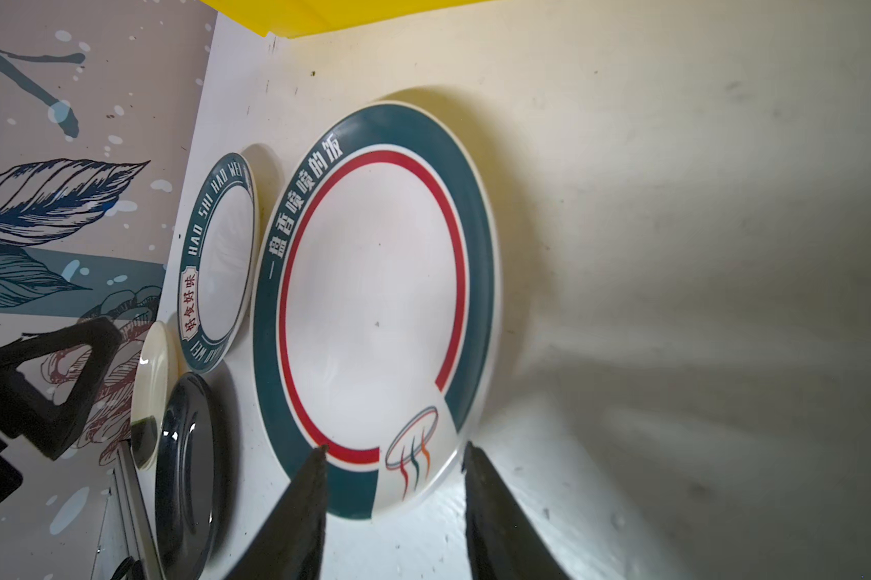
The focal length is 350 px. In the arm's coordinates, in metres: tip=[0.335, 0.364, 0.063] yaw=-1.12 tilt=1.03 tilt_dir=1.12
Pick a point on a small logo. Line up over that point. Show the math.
Small logo: at (411, 444)
Where the gripper would land: (458, 446)
Offset right in the picture ≈ -0.026 m
Offset up in the picture ≈ -0.004 m
Picture right, in the arm's axes = (cos(yaw), sin(yaw)) = (cos(-1.12), sin(-1.12)) = (0.436, -0.900)
Picture up, in the arm's axes = (-sin(yaw), cos(yaw)) = (0.900, 0.436)
Move = offset right × picture right + offset up × picture up = -0.026 × (0.436, -0.900) + (-0.004) × (0.900, 0.436) = (-0.015, 0.022) m
Goal = tip + move = (0.335, 0.364) + (-0.015, 0.022) = (0.320, 0.386) m
Distance to move = √((-0.015)² + 0.022²) = 0.027 m
Lined up before moving (within 0.02 m)? 0.027 ≥ 0.02, so no
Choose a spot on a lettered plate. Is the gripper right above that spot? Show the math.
Lettered plate: at (219, 252)
Where the gripper would land: (458, 446)
Offset right in the picture ≈ -0.266 m
Offset up in the picture ≈ 0.124 m
Picture right, in the arm's axes = (cos(yaw), sin(yaw)) = (cos(-1.12), sin(-1.12)) = (0.436, -0.900)
Picture up, in the arm's axes = (-sin(yaw), cos(yaw)) = (0.900, 0.436)
Move = offset right × picture right + offset up × picture up = -0.266 × (0.436, -0.900) + 0.124 × (0.900, 0.436) = (-0.004, 0.293) m
Goal = tip + move = (0.335, 0.364) + (-0.004, 0.293) = (0.331, 0.657) m
Distance to move = √((-0.004)² + 0.293²) = 0.293 m
Lined up (within 0.02 m)? 0.293 ≥ 0.02, so no
